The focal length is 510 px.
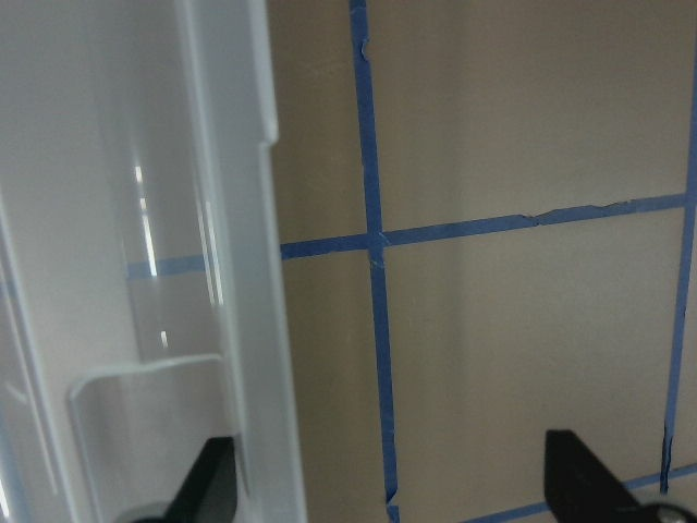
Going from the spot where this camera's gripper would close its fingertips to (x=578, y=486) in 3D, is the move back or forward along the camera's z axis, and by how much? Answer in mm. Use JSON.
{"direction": "back", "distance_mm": 36}

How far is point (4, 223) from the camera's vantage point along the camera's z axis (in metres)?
0.279

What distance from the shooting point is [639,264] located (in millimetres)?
374

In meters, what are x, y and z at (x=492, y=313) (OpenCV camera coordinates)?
(0.100, 0.037, 0.358)

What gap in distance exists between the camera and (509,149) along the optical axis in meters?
0.331

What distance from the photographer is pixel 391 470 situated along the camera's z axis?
1.222 ft

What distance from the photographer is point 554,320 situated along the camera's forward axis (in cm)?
37.0

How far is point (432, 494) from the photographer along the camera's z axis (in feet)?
1.267

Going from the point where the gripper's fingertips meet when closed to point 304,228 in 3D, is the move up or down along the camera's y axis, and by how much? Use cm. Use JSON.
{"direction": "up", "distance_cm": 7.8}

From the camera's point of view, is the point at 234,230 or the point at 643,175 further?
the point at 643,175

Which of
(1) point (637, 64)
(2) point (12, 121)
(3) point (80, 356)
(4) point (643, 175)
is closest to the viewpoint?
(2) point (12, 121)

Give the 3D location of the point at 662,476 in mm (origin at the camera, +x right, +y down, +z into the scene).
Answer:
(268, 185, 432)

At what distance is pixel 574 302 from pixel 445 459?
0.494 ft

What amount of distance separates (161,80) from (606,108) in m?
0.280

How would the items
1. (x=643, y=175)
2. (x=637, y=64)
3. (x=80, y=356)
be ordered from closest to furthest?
(x=80, y=356), (x=637, y=64), (x=643, y=175)

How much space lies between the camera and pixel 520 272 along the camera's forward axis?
13.97 inches

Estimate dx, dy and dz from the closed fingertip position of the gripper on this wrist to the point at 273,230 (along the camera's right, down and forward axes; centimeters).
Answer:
(-5.9, -7.7, 15.2)

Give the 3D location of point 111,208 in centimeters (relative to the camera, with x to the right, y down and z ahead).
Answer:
(-13.6, -3.0, 28.9)

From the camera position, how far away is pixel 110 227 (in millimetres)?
291

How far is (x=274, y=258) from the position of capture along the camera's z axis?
0.316 m

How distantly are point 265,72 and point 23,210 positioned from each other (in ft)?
0.508

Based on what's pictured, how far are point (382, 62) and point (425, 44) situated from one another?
0.028 m

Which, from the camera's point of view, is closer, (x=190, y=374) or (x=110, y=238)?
(x=110, y=238)

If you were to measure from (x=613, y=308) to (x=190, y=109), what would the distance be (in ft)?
1.067

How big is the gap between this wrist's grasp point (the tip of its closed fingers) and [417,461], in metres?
0.237

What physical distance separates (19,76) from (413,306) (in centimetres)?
26.3

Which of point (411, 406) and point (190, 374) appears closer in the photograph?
point (190, 374)
